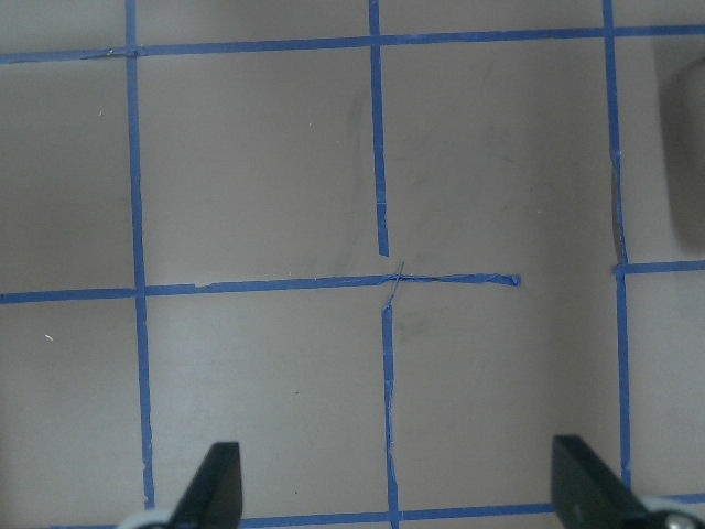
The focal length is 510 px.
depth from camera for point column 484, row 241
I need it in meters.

0.511 m

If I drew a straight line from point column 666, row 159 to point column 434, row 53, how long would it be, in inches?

10.1 in

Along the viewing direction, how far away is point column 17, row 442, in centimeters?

50.9 cm

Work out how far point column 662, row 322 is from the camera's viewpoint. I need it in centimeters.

51.5 cm

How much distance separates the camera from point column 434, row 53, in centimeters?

50.6 cm

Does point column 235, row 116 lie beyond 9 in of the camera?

yep

